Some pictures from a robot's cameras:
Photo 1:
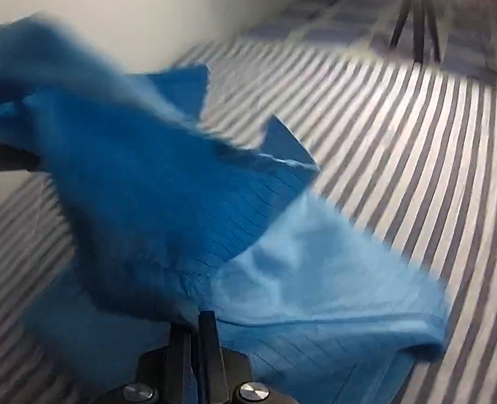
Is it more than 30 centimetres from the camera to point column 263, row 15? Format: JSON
{"value": true}
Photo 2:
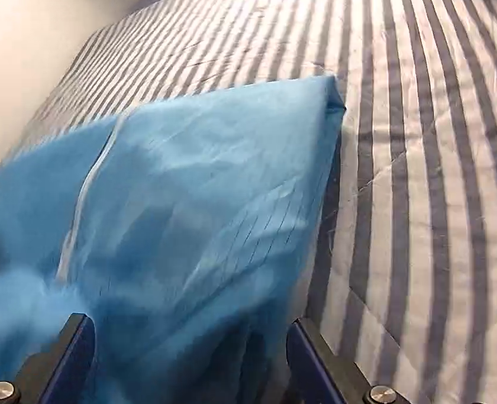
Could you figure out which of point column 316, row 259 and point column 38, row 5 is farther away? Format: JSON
{"value": "point column 38, row 5"}
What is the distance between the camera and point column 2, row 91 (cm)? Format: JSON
{"value_cm": 48.4}
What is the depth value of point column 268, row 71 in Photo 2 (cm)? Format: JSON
{"value_cm": 35.0}
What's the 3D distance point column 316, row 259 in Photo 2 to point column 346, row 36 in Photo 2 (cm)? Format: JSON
{"value_cm": 23.4}
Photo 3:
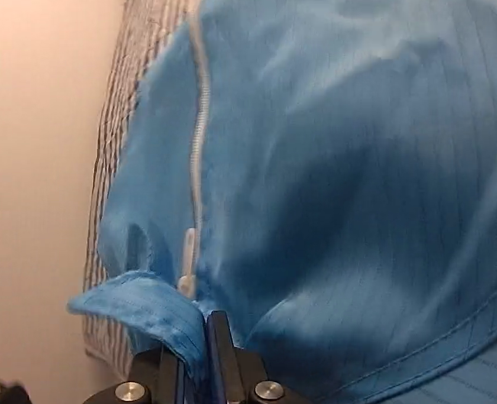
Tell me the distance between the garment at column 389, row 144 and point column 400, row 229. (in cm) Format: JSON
{"value_cm": 2.4}
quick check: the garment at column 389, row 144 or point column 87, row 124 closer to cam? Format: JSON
{"value": "garment at column 389, row 144"}
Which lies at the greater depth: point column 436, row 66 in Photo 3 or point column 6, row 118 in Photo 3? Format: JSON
{"value": "point column 6, row 118 in Photo 3"}
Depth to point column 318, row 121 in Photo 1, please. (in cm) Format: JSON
{"value_cm": 48.5}
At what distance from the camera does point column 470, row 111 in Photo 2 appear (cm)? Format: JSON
{"value_cm": 23.2}
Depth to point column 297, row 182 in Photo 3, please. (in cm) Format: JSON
{"value_cm": 11.8}
